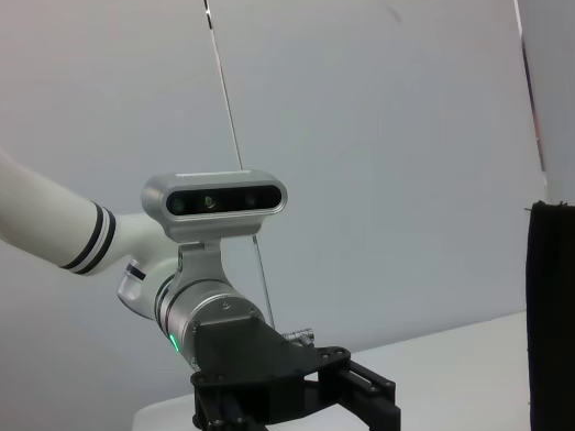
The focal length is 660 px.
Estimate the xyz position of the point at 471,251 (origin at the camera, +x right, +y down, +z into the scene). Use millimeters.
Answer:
(257, 50, 934)

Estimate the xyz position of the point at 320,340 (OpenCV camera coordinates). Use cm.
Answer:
(4.5, 17.2, 91.2)

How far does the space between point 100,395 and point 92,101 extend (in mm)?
385

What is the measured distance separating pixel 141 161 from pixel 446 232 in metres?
0.425

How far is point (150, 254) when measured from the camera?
57.0 cm

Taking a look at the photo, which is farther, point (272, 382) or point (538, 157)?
point (538, 157)

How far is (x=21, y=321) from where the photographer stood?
2.841 ft

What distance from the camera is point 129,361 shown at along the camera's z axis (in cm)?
88.7

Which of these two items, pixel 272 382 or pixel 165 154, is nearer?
pixel 272 382

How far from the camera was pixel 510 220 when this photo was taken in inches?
36.87

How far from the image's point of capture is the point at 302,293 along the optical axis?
35.56 inches

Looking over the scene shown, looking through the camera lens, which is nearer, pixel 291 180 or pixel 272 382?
pixel 272 382

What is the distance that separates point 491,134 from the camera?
3.020 ft

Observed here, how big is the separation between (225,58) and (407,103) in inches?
9.78

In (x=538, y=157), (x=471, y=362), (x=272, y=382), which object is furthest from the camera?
(x=538, y=157)

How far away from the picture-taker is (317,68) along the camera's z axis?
2.884ft

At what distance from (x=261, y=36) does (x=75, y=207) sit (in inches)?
16.87

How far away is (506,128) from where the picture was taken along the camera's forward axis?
92.2cm

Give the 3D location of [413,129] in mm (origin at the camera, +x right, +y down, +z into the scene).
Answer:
(171, -117, 906)

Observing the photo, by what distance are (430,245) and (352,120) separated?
0.674 feet

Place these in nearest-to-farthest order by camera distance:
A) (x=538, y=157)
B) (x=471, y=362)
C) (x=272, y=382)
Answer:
(x=272, y=382) < (x=471, y=362) < (x=538, y=157)

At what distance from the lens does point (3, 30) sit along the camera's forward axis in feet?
2.706

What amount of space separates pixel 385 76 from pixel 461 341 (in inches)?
14.46
